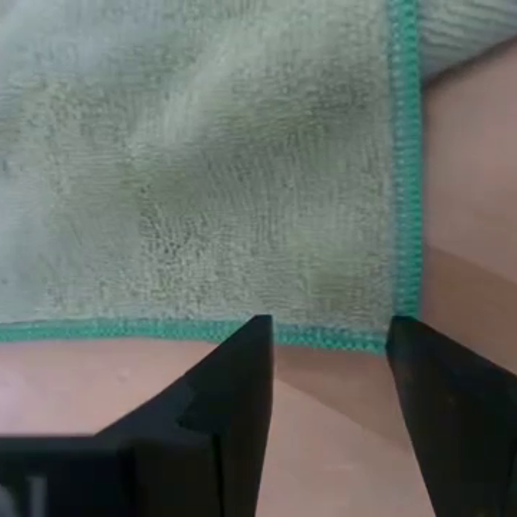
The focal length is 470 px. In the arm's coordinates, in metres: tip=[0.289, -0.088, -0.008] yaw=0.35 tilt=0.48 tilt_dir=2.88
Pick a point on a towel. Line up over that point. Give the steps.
Towel: pixel (132, 162)
Where the gripper would land: (351, 333)
Offset right in the picture ≈ -0.059 m
Offset up in the picture ≈ 0.042 m
Picture right, in the arm's axes = (cos(yaw), sin(yaw)) = (cos(0.35), sin(0.35)) = (0.939, 0.343)
Picture up, in the arm's axes = (-sin(yaw), cos(yaw)) = (-0.343, 0.939)
Move = offset right * picture right + offset up * picture up = -0.059 * (0.939, 0.343) + 0.042 * (-0.343, 0.939) = (-0.070, 0.019) m
New position = tip + move = (0.289, -0.088) + (-0.070, 0.019) = (0.219, -0.069) m
Length of the move = sqrt((-0.070)^2 + 0.019^2) = 0.073 m
Already lined up (within 0.02 m)? 0.073 >= 0.02, so no
